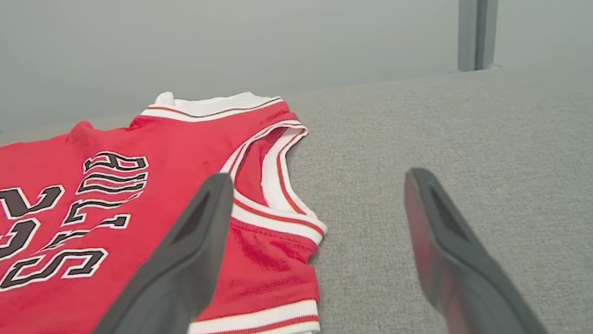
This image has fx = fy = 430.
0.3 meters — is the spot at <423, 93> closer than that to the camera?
Nope
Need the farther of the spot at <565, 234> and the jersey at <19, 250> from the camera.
The jersey at <19, 250>
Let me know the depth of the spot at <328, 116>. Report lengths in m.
0.418 meters
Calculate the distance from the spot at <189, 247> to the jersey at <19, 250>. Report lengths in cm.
29.0 centimeters
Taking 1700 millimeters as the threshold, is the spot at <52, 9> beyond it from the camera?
Nope
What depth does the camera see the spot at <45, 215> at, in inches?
13.4 inches
